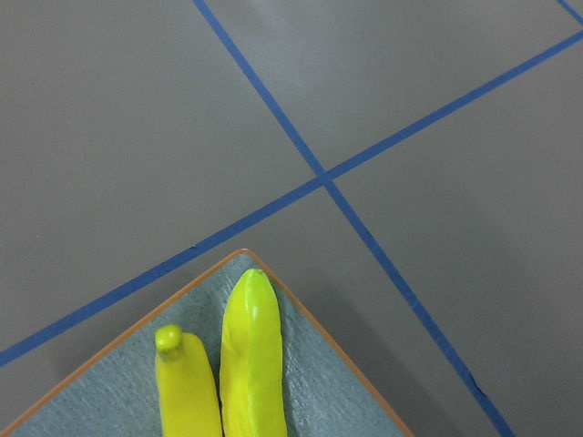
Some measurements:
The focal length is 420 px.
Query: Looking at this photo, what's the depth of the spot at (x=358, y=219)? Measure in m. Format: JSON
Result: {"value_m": 0.39}
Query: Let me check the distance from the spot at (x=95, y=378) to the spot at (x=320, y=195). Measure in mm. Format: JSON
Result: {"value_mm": 230}
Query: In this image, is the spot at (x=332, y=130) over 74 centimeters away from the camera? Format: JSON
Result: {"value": false}
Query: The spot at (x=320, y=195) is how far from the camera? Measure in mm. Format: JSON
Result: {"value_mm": 389}
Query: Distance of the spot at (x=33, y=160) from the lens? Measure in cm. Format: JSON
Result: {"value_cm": 36}
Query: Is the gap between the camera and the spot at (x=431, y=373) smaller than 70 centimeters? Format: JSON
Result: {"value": true}
